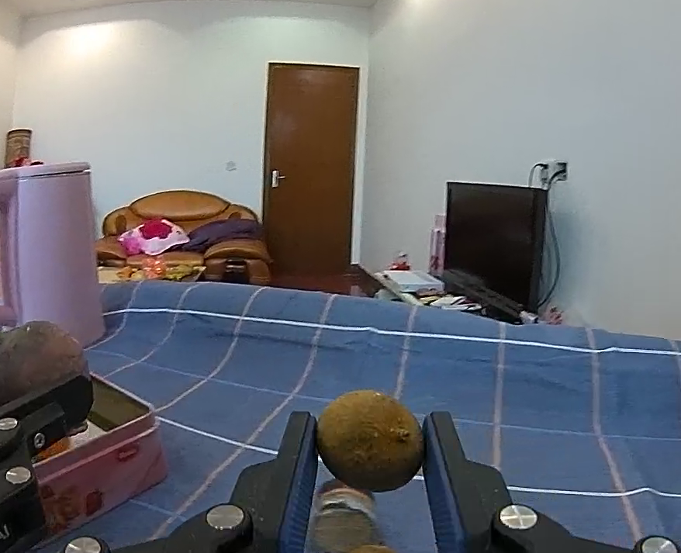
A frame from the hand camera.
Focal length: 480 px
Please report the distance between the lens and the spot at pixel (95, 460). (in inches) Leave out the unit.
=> 9.1
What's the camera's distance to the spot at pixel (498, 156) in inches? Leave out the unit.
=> 81.1
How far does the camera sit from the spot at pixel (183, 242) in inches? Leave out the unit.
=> 136.6
